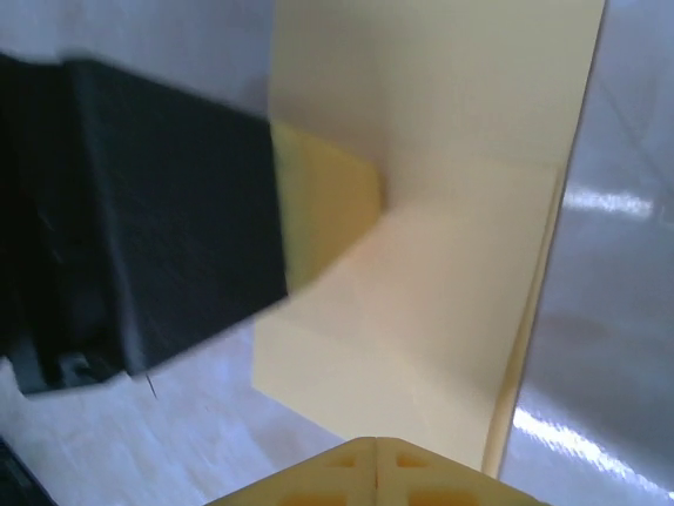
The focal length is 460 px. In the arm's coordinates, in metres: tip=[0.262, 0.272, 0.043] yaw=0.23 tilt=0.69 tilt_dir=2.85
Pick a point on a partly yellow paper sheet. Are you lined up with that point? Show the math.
Partly yellow paper sheet: pixel (458, 94)
Spot straight below the gripper: (458, 405)
Error right in the picture: about 0.000 m
Error up in the picture: about 0.078 m
Picture right, in the arm's axes = (cos(yaw), sin(yaw)) = (cos(0.23), sin(0.23)) = (0.974, 0.228)
Picture up, in the arm's axes = (-sin(yaw), cos(yaw)) = (-0.228, 0.974)
Move = error right * picture right + error up * picture up = 0.000 * (0.974, 0.228) + 0.078 * (-0.228, 0.974) = (-0.018, 0.076) m
Target = tip + move = (0.262, 0.272) + (-0.018, 0.076) = (0.244, 0.348) m
Length of the move = sqrt((-0.018)^2 + 0.076^2) = 0.078 m
Lined up (within 0.02 m)? 0.078 >= 0.02, so no
